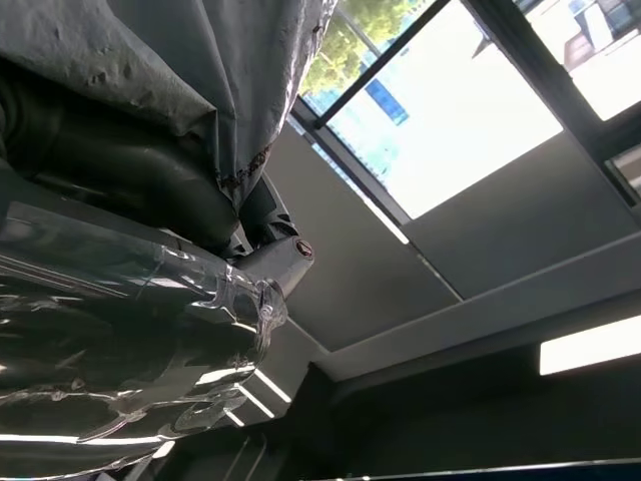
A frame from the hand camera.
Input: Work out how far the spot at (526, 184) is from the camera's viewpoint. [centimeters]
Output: Approximately 236.9 centimeters.
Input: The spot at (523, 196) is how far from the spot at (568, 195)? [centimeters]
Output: roughly 21.4 centimeters
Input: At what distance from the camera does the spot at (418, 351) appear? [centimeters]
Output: Approximately 301.7 centimeters.
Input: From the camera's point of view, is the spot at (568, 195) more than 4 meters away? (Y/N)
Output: N
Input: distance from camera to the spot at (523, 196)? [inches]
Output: Roughly 94.6 inches from the viewpoint.
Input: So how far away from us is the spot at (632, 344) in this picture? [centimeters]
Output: About 158.1 centimeters from the camera.
